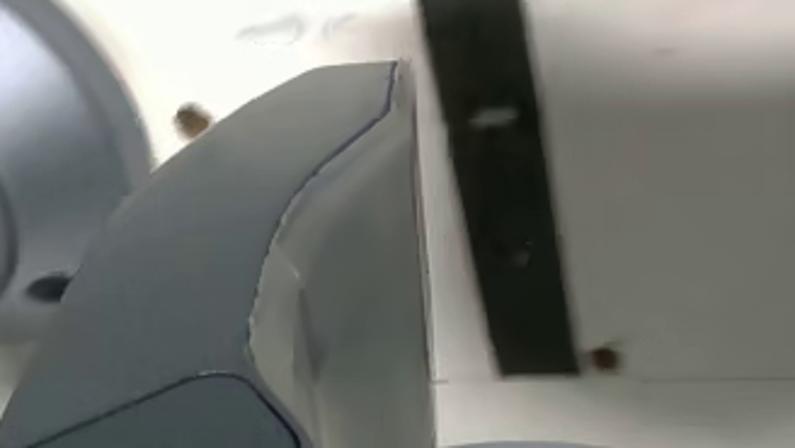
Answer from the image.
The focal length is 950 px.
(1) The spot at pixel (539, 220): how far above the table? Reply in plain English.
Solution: Measured up from the table, the spot at pixel (539, 220) is at 0.0 cm.
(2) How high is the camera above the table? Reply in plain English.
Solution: The camera is 16.2 cm above the table.
